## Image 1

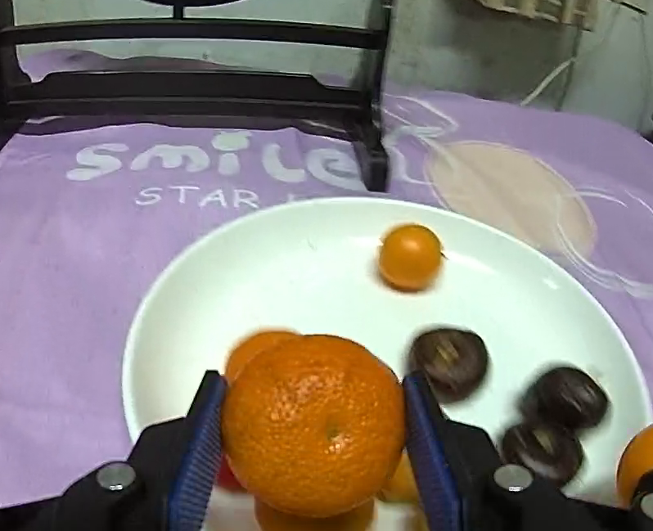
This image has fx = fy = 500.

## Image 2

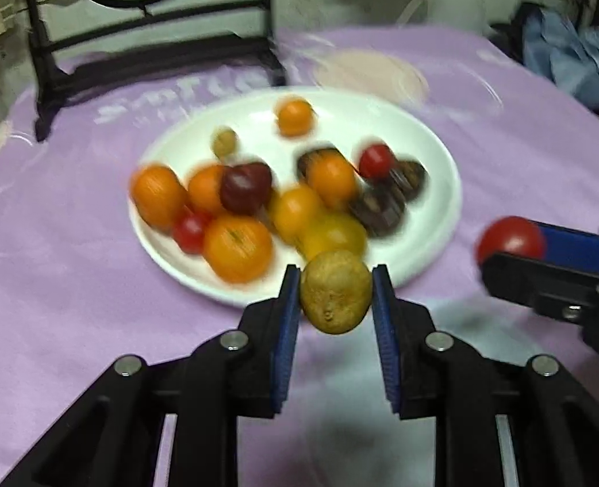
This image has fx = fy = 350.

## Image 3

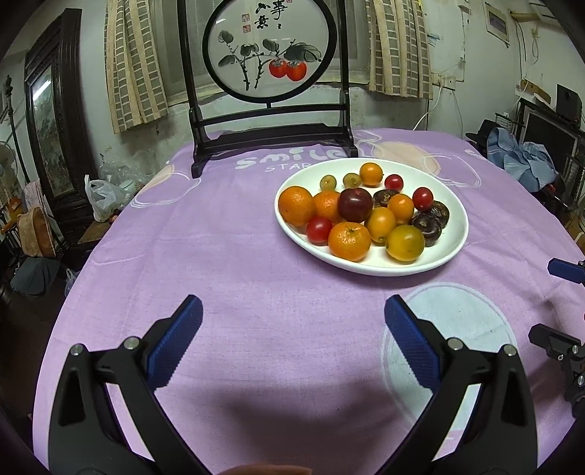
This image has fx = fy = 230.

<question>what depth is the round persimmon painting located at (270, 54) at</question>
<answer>~34.5 cm</answer>
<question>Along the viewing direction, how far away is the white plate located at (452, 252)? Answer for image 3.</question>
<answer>~18.1 cm</answer>
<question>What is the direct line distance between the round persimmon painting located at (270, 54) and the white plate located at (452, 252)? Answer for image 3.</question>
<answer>~46.6 cm</answer>
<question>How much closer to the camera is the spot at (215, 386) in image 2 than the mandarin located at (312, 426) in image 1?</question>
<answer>3.5 cm</answer>
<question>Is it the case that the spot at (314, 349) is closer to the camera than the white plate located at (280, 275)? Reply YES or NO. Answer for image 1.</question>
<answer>YES</answer>
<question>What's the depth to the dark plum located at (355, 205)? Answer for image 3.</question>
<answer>~22.2 cm</answer>
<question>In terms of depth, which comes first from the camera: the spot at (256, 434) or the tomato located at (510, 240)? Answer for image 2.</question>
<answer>the tomato located at (510, 240)</answer>
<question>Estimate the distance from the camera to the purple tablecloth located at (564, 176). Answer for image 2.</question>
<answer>~28.4 cm</answer>
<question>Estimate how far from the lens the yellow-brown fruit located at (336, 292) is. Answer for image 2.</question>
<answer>~10.5 cm</answer>
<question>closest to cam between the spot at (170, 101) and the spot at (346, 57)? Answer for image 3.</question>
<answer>the spot at (346, 57)</answer>
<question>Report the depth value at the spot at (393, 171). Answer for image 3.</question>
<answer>~34.3 cm</answer>
